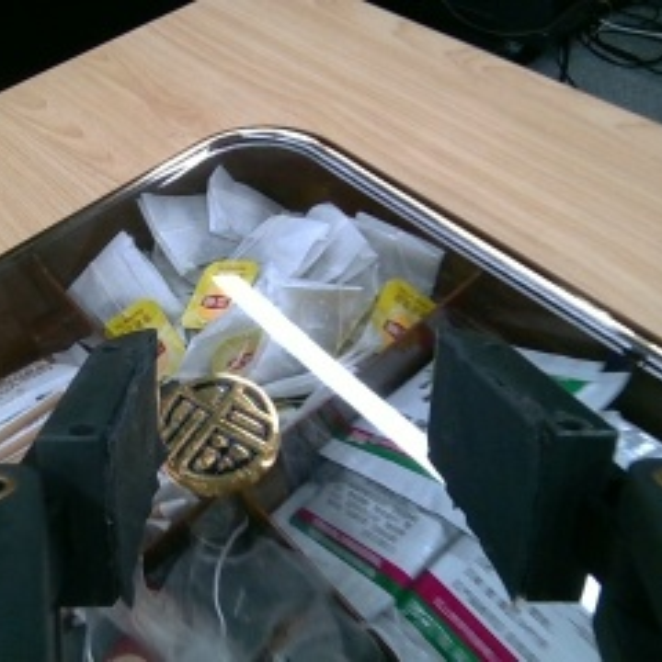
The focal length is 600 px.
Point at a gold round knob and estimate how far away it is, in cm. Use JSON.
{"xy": [216, 437], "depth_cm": 15.3}
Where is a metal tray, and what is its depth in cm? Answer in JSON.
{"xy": [542, 296], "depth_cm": 20.5}
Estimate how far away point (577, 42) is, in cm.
157.3
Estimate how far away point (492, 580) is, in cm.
15.9
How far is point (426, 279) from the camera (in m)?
0.242
